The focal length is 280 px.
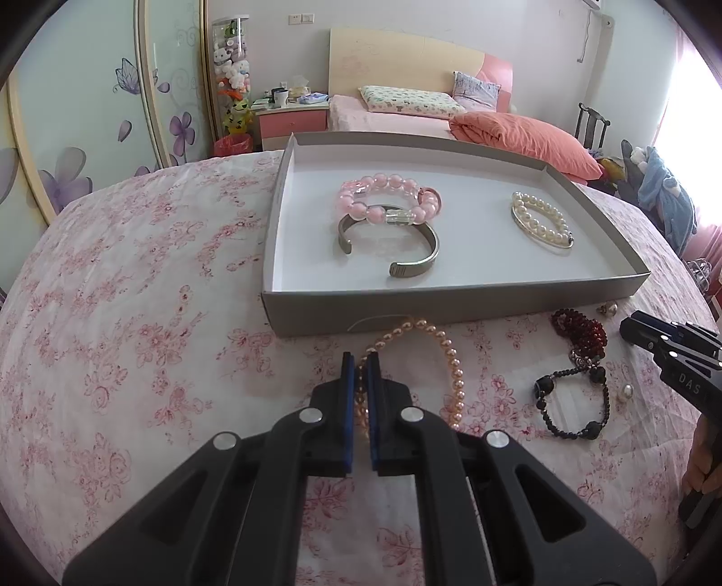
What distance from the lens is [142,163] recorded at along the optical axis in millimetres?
870

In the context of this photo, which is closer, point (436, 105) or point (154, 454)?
point (154, 454)

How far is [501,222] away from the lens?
220mm

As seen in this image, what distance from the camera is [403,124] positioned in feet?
4.18

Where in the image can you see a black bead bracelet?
(573, 400)

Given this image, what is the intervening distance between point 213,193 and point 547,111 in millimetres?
3070

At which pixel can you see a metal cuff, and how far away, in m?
[421, 265], 0.165 m

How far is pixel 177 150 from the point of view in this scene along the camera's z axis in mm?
1161

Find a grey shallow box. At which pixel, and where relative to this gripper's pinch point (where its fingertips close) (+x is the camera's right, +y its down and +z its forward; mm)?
(451, 302), offset (44, -31, -2)

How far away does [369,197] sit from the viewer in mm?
222

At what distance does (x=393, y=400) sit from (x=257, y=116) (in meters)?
2.00

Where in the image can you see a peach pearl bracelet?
[450, 355]

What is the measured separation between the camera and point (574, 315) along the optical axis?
14.6cm

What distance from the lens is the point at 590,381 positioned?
0.413ft

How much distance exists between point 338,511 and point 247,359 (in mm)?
83

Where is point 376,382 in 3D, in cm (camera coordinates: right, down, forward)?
(0.6, 3.1, 9.3)

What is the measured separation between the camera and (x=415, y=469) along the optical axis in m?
0.06

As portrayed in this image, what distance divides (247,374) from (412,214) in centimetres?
14.3

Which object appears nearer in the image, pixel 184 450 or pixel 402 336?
pixel 184 450

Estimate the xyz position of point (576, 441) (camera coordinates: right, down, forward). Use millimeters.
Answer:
(120, 82, 102)

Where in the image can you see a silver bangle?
[541,221]

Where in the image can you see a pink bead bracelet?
(387, 198)

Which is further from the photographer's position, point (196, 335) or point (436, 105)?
point (436, 105)
